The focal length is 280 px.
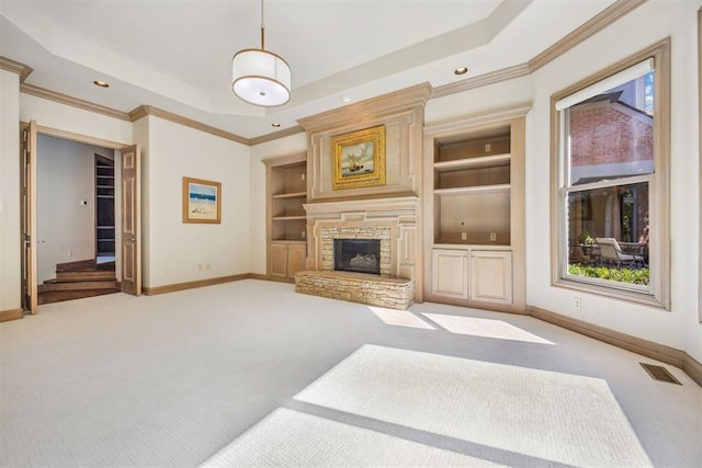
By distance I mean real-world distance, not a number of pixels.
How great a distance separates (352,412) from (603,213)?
122 inches

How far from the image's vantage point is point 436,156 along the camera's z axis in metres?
4.23

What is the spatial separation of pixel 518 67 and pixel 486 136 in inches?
35.0

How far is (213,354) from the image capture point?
94.0 inches

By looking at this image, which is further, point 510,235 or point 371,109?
point 371,109

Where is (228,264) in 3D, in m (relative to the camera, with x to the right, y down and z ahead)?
(-2.55, 0.64, 5.82)

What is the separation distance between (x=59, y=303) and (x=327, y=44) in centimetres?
524

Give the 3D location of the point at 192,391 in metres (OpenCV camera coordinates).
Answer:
(-1.04, 1.04, 1.84)

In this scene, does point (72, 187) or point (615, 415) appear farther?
point (72, 187)

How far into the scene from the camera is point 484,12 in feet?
9.73

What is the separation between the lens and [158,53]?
12.0ft

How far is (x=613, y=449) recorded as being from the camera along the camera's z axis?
4.43ft

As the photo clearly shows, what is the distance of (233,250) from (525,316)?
5.31 metres

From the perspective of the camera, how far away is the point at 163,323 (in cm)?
318

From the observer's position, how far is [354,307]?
386cm

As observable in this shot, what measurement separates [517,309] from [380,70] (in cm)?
357

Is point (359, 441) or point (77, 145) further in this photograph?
point (77, 145)

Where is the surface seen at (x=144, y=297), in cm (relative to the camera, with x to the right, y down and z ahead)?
(-327, 101, 443)

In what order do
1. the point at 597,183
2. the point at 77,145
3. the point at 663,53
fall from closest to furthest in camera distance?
the point at 663,53 → the point at 597,183 → the point at 77,145

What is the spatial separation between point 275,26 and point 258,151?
321 cm

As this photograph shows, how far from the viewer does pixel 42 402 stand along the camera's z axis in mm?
1715

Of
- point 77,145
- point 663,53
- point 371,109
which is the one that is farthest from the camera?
point 77,145

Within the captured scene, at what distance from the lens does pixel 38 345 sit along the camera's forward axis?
2.55m
